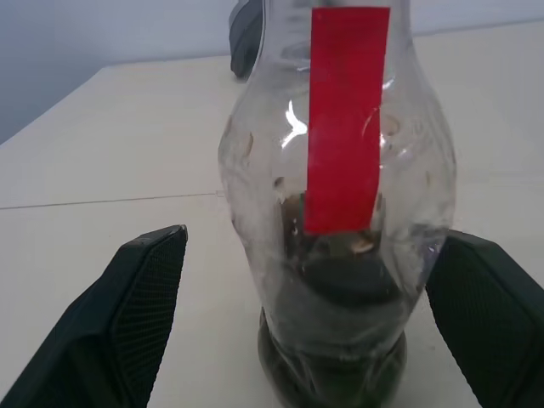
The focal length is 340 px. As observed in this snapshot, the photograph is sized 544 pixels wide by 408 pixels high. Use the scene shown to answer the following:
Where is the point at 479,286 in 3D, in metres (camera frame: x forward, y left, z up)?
(0.071, -0.045, -0.017)

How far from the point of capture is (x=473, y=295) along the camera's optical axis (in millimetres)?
73

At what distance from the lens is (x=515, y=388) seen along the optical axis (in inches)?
2.41

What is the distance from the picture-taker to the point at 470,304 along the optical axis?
7.3cm

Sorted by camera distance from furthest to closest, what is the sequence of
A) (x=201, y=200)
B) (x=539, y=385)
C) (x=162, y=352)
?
1. (x=201, y=200)
2. (x=162, y=352)
3. (x=539, y=385)

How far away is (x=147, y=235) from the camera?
89 millimetres

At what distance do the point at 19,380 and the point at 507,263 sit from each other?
92 mm

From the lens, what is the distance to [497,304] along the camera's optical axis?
0.215 feet

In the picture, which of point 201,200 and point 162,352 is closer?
point 162,352

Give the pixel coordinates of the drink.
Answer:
(337, 340)

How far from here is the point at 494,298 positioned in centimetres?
6.7

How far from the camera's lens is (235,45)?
38.5cm

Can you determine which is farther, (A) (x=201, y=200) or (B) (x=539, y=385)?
(A) (x=201, y=200)

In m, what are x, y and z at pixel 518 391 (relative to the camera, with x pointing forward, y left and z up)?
(0.061, -0.046, -0.034)

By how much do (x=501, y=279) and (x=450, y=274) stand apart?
0.015 meters

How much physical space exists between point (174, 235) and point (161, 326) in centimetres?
2.4

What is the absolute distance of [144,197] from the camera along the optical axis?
0.814ft

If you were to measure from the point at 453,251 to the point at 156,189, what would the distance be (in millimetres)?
217
